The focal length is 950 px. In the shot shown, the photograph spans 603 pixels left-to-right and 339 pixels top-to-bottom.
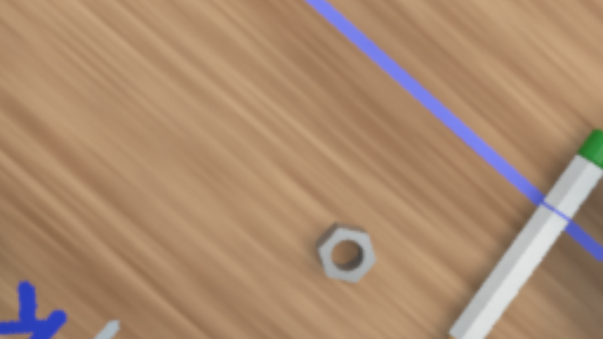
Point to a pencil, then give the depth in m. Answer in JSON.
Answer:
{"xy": [526, 253], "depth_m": 0.308}

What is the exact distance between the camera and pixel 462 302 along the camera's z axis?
0.320m

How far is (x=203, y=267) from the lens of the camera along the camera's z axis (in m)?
0.306

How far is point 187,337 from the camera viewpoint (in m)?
0.311

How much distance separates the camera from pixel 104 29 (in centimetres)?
28.7

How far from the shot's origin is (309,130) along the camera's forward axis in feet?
0.990

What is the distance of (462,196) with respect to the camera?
312 millimetres

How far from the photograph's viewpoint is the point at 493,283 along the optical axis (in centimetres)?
31.1

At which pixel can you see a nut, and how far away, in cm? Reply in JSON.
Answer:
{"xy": [354, 267], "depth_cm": 30.6}
